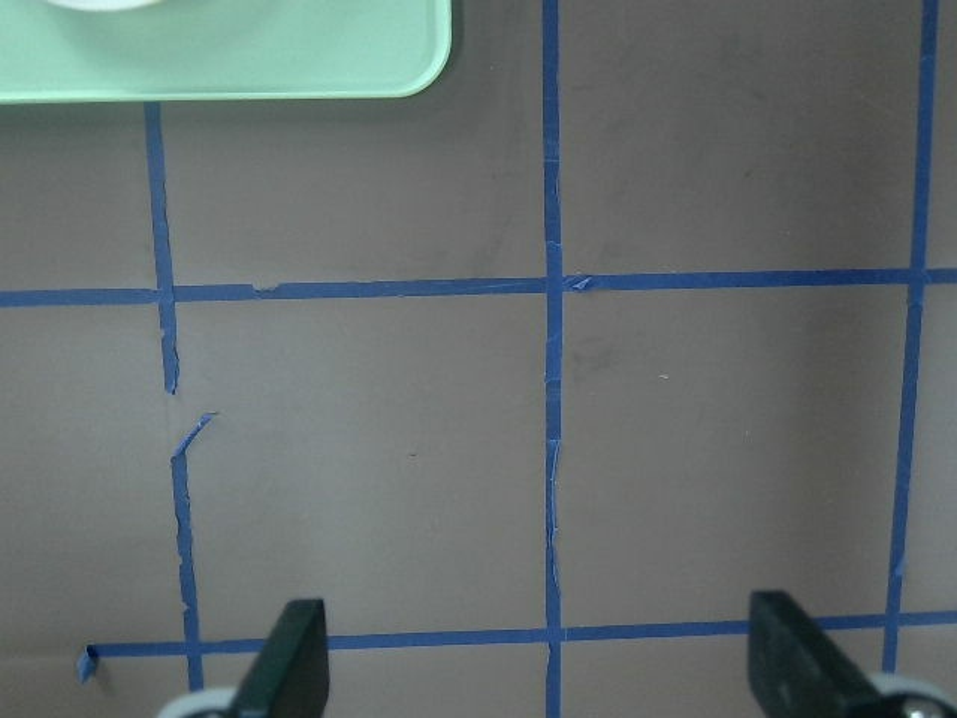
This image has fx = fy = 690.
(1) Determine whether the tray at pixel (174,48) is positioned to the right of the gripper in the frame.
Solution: no
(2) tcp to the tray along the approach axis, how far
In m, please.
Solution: approx. 0.270 meters
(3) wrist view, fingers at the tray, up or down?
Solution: up
